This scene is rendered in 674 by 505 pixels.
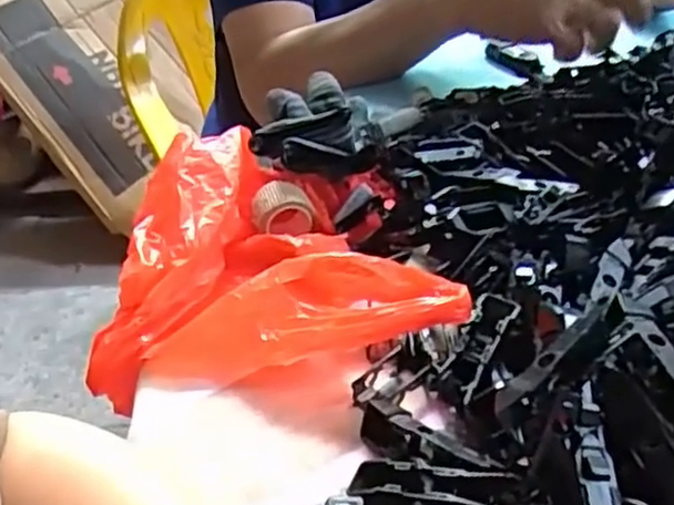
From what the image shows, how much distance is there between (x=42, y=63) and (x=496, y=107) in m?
1.787

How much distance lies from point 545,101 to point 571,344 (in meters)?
0.323

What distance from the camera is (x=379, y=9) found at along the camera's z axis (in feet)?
2.252

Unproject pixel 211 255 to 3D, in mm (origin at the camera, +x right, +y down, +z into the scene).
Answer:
(-73, 2, 438)

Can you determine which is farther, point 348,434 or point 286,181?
point 286,181

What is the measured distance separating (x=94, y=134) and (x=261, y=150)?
167.8cm

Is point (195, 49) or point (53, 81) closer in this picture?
point (195, 49)

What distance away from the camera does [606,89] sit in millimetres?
567

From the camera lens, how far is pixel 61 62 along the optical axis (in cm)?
206.4

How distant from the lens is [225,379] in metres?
0.381

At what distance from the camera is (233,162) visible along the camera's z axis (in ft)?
1.560

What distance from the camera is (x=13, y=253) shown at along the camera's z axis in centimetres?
226.4

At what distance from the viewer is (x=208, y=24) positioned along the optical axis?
1483mm

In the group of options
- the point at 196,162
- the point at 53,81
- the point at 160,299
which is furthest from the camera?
the point at 53,81

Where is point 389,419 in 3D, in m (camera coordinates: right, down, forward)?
(0.022, 0.072, 0.334)

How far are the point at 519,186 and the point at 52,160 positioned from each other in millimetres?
1916

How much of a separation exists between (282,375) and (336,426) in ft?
0.150

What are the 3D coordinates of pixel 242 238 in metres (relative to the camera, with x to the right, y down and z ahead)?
(-0.058, -0.008, 0.463)

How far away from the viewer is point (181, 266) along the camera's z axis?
421 mm

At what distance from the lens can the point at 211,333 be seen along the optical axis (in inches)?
15.30

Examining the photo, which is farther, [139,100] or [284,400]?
[139,100]

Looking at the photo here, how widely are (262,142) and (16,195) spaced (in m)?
1.975

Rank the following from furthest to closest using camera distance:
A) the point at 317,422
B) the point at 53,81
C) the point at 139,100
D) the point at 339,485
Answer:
the point at 53,81
the point at 139,100
the point at 317,422
the point at 339,485
